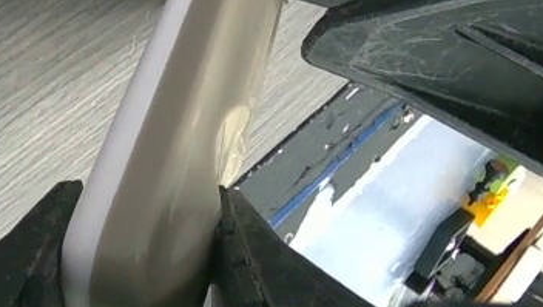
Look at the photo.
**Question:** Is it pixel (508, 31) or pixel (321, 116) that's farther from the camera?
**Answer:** pixel (321, 116)

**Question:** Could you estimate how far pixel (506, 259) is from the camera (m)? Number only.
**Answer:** 2.879

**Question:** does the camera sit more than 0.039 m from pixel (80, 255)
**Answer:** yes

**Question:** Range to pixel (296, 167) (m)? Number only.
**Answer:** 0.351

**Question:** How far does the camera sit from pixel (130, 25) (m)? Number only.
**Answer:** 0.184

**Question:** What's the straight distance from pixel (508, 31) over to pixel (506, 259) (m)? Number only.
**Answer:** 2.877

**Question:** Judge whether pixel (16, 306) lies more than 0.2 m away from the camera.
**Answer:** no

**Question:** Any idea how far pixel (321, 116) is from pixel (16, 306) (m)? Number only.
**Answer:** 0.274

